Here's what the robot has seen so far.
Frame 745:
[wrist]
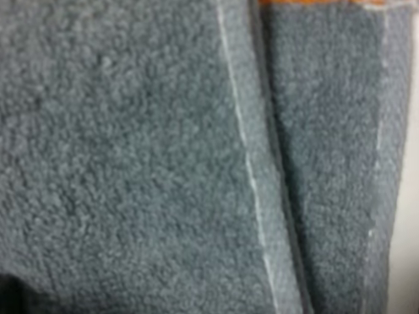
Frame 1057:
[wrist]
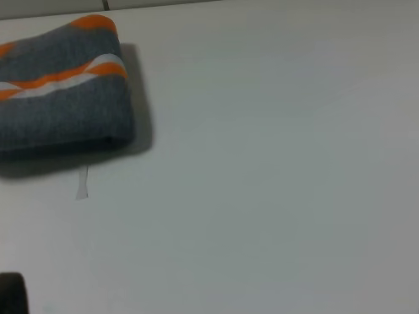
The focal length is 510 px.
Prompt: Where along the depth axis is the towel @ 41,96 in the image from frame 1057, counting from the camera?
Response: about 50.2 cm

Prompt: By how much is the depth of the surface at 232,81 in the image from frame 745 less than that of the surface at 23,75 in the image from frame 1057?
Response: 42.5 cm

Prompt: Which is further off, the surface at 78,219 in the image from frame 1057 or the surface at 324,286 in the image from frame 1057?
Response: the surface at 78,219 in the image from frame 1057

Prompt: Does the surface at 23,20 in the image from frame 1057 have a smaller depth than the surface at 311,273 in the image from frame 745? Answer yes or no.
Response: no

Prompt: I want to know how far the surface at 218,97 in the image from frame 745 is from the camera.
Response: about 10.8 cm

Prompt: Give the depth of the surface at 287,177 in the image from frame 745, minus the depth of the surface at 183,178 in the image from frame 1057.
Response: -35.1 cm

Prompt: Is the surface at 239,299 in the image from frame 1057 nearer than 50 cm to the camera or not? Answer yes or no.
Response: yes

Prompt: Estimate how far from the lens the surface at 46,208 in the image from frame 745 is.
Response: about 11.2 cm

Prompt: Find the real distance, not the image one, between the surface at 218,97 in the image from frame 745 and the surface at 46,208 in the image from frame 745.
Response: about 4.5 cm

